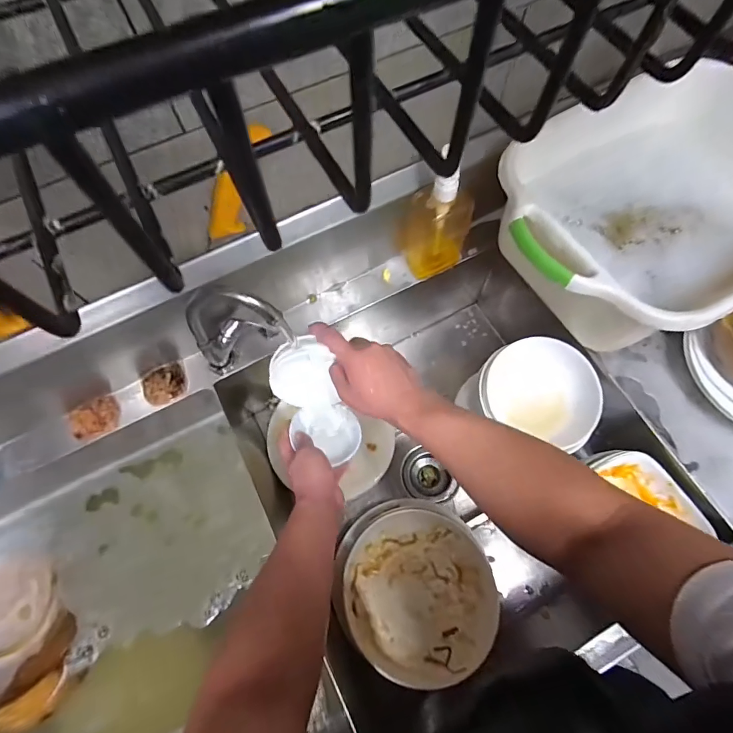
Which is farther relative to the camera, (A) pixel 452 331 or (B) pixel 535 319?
(A) pixel 452 331

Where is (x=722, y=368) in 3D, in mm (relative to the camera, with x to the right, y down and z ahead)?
(481, 2, 544)

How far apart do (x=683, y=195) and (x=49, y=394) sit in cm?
102.1

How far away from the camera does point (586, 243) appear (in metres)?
0.59

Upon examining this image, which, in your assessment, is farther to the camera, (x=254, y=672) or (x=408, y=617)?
(x=408, y=617)

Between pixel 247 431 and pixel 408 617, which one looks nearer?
pixel 408 617

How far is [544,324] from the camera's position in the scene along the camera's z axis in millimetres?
675

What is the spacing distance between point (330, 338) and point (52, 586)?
61.0 cm

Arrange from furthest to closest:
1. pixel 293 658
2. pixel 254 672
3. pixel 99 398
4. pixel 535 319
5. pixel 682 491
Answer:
pixel 535 319 > pixel 99 398 > pixel 682 491 > pixel 293 658 > pixel 254 672

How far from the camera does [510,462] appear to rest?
14.78 inches

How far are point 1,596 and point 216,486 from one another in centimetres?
36.3

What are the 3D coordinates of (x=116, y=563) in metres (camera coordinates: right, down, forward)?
(-0.392, 0.308, 0.630)

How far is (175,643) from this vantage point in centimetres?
59.5

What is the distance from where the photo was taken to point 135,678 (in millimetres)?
579

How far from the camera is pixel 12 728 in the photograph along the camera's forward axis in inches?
22.20

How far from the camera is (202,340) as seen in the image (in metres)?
0.56

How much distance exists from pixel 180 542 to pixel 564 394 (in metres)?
0.66

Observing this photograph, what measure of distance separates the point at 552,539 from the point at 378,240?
507 mm

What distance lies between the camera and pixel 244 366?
659 millimetres

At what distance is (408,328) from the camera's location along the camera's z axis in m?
0.89

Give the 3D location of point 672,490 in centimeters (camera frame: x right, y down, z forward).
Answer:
(42.8, 17.4, 56.2)

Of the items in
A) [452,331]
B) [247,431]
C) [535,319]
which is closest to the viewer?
[535,319]

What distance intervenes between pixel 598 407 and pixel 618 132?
17.63 inches
